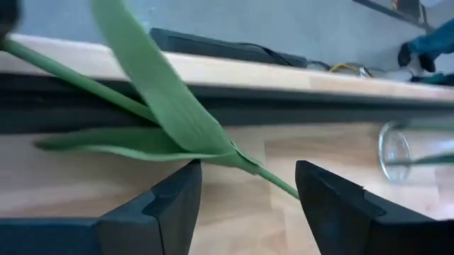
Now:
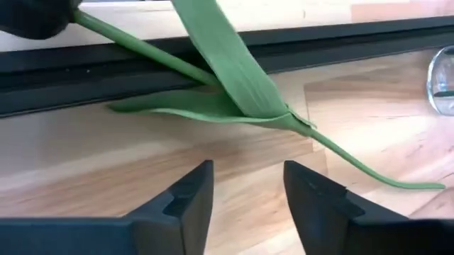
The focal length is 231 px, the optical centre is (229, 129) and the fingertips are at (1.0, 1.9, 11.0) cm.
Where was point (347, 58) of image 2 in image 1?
[303, 120]
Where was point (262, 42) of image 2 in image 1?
[216, 96]
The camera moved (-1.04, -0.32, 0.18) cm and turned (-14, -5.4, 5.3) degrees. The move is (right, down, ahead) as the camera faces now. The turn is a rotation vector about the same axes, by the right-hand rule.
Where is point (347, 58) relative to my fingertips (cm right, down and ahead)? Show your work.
Match in image 1: (303, 120)
Lens distortion: small
Without the rotation = (303, 120) rotated by (14, 5.4, -5.3) degrees = (328, 52)
Shift in x = 328 - 347 = -19 px
Pixels from centre = 328 - 229 = 99 px
Depth = (focal length * move right - pixels from centre * move ahead) / shift = (231 * (-1.04) - 99 * 0.18) / (-19) = (-240.24 - 17.82) / (-19) = -258.06 / (-19) = 13.6 cm
Right of the camera ≈ 7.1 cm
Down from the camera ≈ -4.3 cm
From the fingertips = (right, down, depth) - fingertips = (7.1, -4.3, 13.6) - (1.0, 1.9, 11.0) = (6.1, -6.2, 2.6) cm
Between the fingers? no
